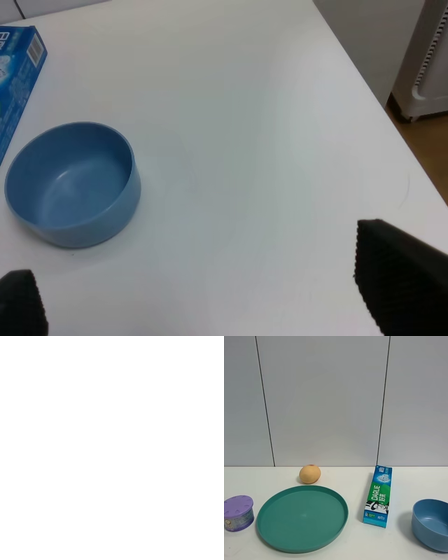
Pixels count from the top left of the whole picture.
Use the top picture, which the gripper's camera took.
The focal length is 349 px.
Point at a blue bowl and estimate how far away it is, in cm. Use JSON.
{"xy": [70, 183], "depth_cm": 39.3}
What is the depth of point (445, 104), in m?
1.22
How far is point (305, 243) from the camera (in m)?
0.35
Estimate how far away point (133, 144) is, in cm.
42.7
